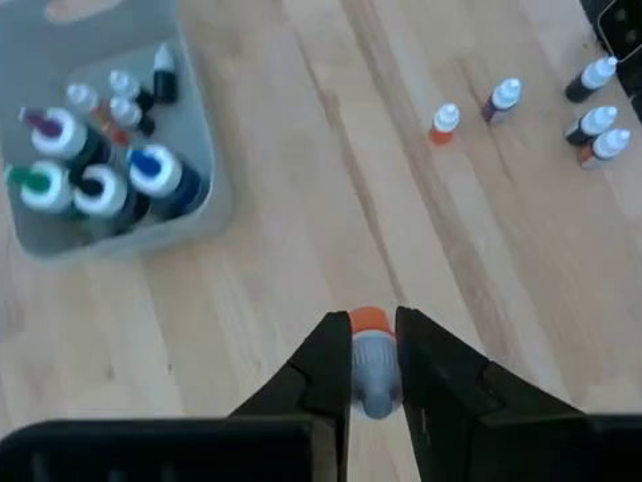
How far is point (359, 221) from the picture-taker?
1.144 ft

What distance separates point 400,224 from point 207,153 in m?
0.171

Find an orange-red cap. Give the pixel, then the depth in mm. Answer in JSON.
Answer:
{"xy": [368, 350], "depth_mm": 99}

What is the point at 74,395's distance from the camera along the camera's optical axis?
1.146ft

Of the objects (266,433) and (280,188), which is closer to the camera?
(266,433)

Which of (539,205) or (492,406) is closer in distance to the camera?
(492,406)

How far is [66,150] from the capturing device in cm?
27.3

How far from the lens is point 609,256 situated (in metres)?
0.327

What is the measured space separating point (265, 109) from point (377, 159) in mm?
105

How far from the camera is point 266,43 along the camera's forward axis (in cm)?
37.7

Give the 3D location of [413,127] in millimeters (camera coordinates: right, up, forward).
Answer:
(76, 93, 355)

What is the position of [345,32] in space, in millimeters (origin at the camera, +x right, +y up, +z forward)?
(21, 179, 372)

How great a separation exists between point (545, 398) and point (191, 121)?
0.363 metres

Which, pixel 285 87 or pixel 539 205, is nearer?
pixel 539 205

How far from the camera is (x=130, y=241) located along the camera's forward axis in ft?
0.941

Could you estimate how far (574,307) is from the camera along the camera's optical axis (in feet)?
1.063

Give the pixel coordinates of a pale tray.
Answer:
(191, 102)

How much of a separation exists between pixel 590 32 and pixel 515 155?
0.123 m

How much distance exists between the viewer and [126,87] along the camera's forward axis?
1.163 feet
